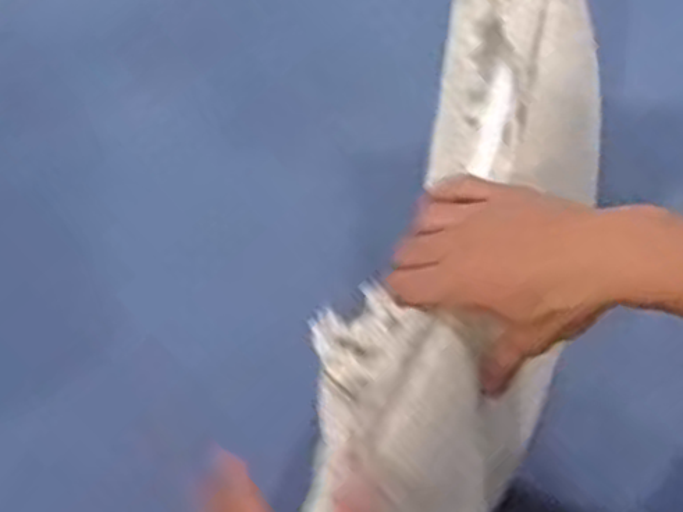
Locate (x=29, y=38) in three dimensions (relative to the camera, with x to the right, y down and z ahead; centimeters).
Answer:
(-28.7, -20.1, 91.6)

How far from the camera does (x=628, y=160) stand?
785mm

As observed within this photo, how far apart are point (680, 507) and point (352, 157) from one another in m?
0.366

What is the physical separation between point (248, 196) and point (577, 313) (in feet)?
1.258

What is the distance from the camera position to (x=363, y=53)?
86.3 cm

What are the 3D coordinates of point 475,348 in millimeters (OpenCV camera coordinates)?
(76, 52, 564)

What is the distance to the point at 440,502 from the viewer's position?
0.586m

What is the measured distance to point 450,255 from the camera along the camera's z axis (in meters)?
0.541

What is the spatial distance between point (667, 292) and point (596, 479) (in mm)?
264

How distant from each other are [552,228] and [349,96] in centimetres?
36.3

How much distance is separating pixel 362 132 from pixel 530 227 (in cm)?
32.3

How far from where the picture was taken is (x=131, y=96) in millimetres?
890

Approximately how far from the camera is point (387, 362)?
53.3 centimetres

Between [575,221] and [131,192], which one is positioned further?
[131,192]

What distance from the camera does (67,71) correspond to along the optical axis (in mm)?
904

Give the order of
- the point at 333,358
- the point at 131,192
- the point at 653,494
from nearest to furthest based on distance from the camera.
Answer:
the point at 333,358
the point at 653,494
the point at 131,192

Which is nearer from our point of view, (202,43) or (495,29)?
(495,29)

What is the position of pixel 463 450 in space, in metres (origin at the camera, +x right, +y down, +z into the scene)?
(0.073, 0.116, 0.598)

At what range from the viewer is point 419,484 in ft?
1.829

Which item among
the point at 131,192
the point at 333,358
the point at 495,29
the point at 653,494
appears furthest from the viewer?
the point at 131,192

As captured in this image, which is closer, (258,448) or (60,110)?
(258,448)

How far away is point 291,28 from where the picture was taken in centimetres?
89.2

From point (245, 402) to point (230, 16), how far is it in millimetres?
366
